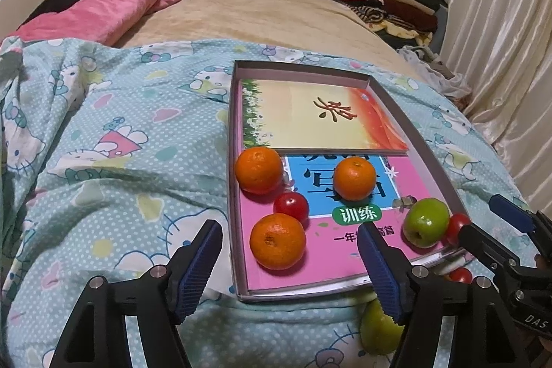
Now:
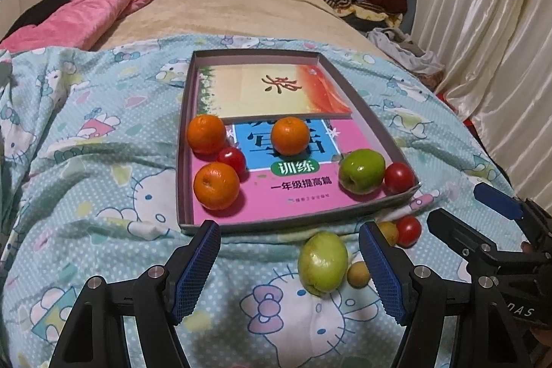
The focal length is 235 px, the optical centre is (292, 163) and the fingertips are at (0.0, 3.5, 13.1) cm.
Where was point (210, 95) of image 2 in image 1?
[257, 116]
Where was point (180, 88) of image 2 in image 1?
[219, 102]
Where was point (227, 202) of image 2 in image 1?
[292, 262]
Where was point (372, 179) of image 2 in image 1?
[440, 235]
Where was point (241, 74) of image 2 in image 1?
[289, 94]
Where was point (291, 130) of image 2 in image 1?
[359, 175]
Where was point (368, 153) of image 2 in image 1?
[434, 204]
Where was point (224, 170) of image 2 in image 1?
[293, 227]
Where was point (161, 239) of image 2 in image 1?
[213, 307]
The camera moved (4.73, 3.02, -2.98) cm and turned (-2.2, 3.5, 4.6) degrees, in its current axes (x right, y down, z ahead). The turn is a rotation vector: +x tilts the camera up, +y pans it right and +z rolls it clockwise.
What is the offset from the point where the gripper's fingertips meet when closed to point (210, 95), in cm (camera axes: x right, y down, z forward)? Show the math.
Same point in image 1: (257, 116)
Lens distortion: too large to triangulate
Depth by eye: about 28.1 cm
Right of the camera: about -10.6 cm
Down from the camera: about -8.8 cm
Offset = (right, down, depth) - fingertips = (-10.6, -8.8, 28.1) - (0.0, 3.5, 13.1) = (-10.6, -12.3, 15.0) cm
Is that point where the fingertips would close? no
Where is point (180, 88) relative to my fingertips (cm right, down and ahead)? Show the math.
Same point in image 1: (219, 102)
Lens distortion: too large to triangulate
Depth by eye: about 29.5 cm
Right of the camera: about -16.0 cm
Down from the camera: about -10.8 cm
Offset = (right, down, depth) - fingertips = (-16.0, -10.8, 29.5) - (0.0, 3.5, 13.1) = (-16.0, -14.3, 16.4) cm
Is that point where the fingertips would close? no
